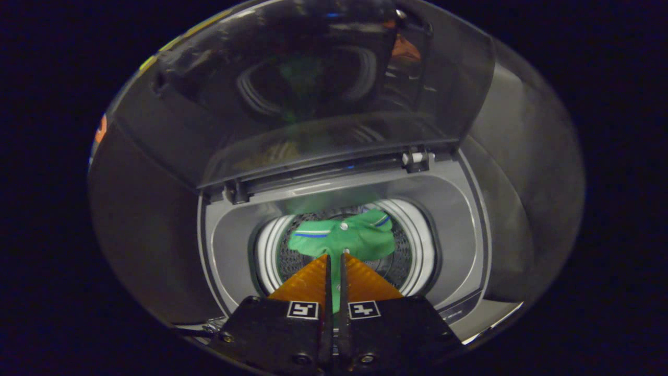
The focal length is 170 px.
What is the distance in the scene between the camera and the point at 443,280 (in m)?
0.14

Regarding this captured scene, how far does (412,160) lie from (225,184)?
0.764 feet

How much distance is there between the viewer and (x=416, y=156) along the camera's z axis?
0.17 metres

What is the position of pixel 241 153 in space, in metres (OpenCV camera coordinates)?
(-0.100, -0.044, 0.149)

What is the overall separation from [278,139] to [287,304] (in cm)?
14.9

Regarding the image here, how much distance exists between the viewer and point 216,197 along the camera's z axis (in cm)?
19.9

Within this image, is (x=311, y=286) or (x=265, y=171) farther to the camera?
(x=265, y=171)

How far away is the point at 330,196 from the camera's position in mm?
195

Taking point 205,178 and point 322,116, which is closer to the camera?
point 322,116

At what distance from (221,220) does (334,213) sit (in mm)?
159

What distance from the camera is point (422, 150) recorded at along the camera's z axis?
0.564ft

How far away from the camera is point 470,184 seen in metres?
0.15

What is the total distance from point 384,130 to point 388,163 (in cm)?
4.9

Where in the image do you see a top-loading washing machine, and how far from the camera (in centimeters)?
(462, 219), 15.3 centimeters

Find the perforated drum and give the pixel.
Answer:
(415, 250)

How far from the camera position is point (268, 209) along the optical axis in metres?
0.20

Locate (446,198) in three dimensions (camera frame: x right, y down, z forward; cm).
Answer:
(13.1, 1.1, 17.3)

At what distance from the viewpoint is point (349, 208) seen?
0.22 m

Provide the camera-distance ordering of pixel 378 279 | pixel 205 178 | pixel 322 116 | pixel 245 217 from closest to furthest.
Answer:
pixel 378 279 < pixel 322 116 < pixel 205 178 < pixel 245 217

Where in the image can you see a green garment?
[346,237]
